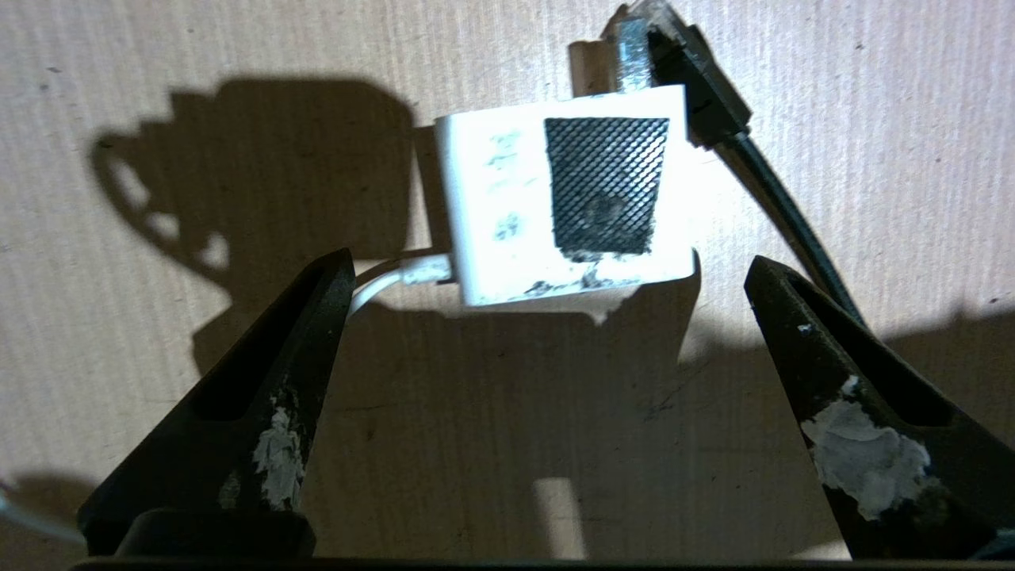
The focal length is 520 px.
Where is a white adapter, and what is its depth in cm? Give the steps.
Location: (568, 205)
Edges: (562, 102), (587, 290)
Size in pixels = √((587 - 562)² + (290 - 102)²) = 190 px
Actual size ≈ 4.4 cm
Distance = focal length × actual size / size in pixels = 520 × 4.4 / 190 = 12.0 cm
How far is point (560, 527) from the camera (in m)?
0.166
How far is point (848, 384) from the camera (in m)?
0.082
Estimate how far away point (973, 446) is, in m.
0.070
